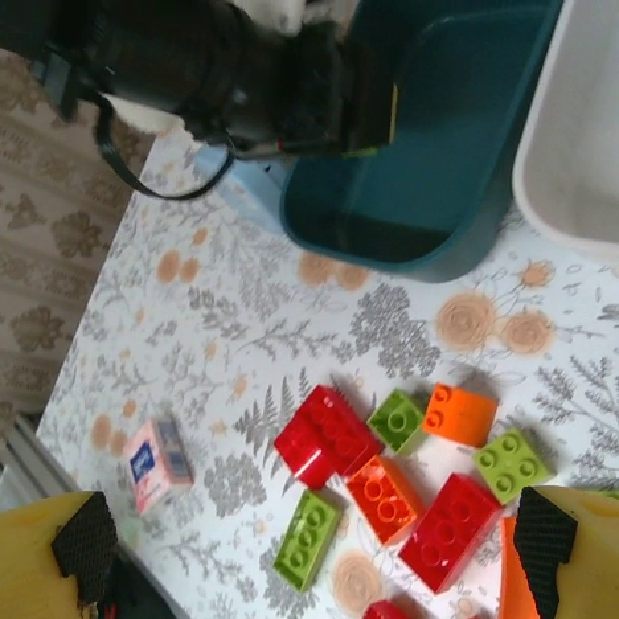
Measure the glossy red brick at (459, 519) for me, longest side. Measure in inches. 2.6 inches.
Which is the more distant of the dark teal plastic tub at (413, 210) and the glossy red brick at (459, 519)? The dark teal plastic tub.
